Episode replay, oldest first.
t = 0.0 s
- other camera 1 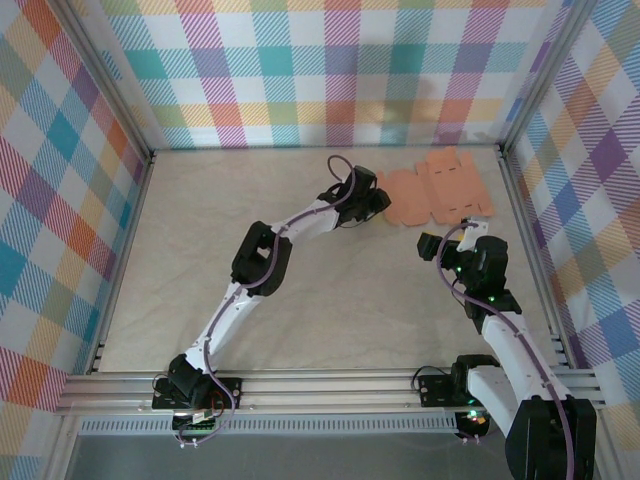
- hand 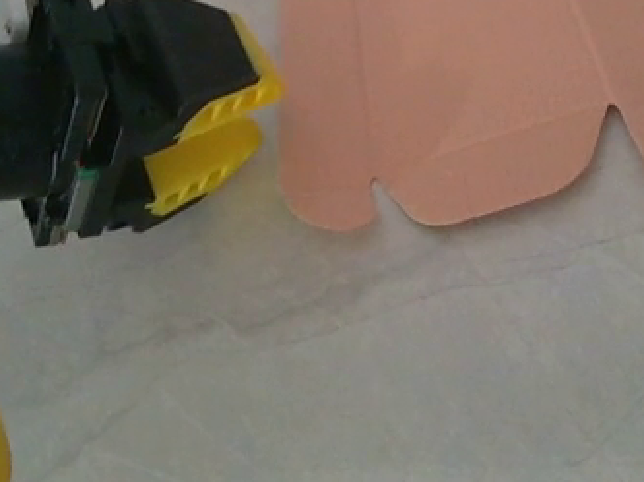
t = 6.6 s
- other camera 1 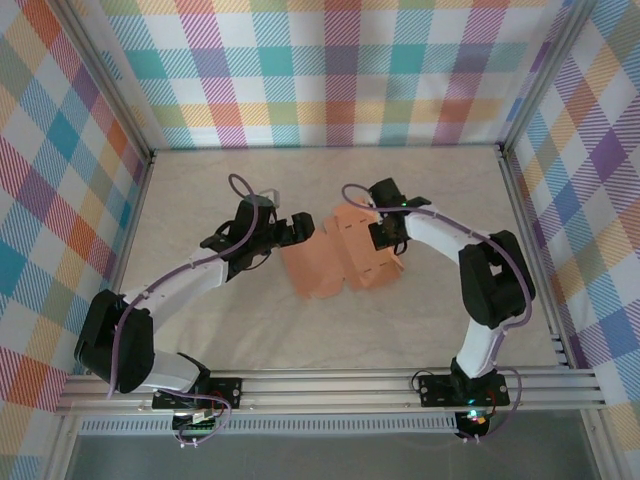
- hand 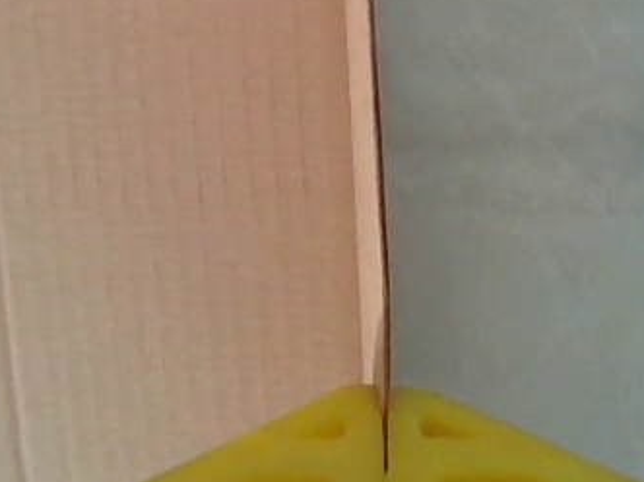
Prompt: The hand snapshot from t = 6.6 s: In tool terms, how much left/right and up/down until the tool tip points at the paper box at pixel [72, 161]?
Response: You'd go 5 centimeters to the left and 1 centimeter up.

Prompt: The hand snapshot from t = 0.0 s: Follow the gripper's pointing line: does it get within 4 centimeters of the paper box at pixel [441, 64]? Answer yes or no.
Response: no

